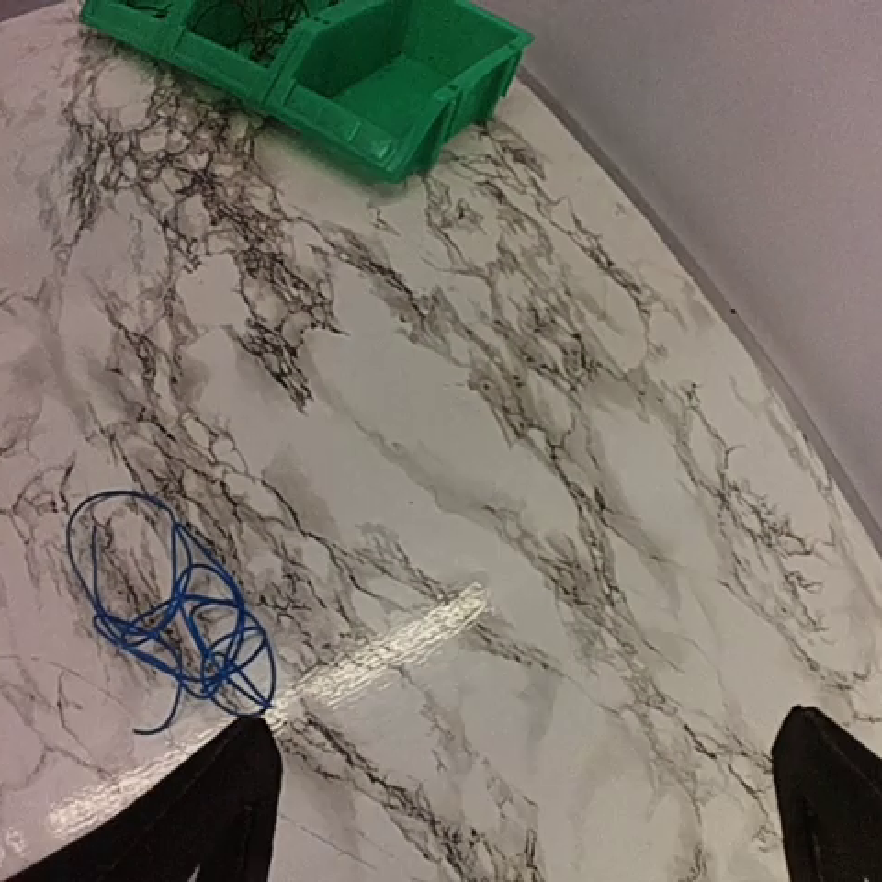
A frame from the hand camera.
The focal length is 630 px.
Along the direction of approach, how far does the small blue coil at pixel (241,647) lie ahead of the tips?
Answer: 5.5 in
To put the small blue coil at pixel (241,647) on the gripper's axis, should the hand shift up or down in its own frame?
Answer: Down
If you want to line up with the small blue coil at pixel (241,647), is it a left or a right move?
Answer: Left
